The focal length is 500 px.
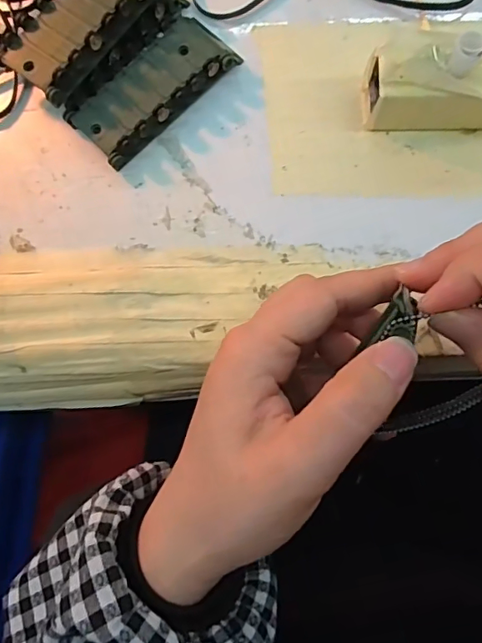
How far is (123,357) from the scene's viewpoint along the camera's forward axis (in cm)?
24.9

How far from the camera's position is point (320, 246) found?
0.849 feet

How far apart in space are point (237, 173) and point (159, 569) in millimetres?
190

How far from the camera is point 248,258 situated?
25.9 cm

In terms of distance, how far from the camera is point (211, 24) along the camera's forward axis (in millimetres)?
281

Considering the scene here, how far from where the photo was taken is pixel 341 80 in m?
0.27

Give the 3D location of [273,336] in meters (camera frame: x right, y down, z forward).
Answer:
(0.012, 0.005, 0.187)

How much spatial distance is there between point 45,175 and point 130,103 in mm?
61

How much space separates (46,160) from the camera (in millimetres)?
271

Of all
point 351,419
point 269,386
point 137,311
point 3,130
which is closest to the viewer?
point 351,419

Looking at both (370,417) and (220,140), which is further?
(220,140)

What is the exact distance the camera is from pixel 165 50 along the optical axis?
0.874ft

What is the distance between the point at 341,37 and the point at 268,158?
0.09m

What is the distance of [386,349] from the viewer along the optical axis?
165mm

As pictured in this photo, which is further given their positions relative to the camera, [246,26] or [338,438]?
[246,26]

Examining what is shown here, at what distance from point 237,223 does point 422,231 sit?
0.10 meters

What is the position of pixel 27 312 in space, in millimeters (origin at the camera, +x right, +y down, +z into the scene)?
(-107, -5, 250)

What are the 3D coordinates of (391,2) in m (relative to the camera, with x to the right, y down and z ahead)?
(0.089, -0.189, 0.282)

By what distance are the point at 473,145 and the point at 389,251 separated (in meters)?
0.08

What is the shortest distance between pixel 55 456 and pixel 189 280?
481mm

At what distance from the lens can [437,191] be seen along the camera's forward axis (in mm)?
259

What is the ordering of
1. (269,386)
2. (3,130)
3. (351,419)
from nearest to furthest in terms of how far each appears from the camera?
1. (351,419)
2. (269,386)
3. (3,130)

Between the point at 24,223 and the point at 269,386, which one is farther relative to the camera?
the point at 24,223
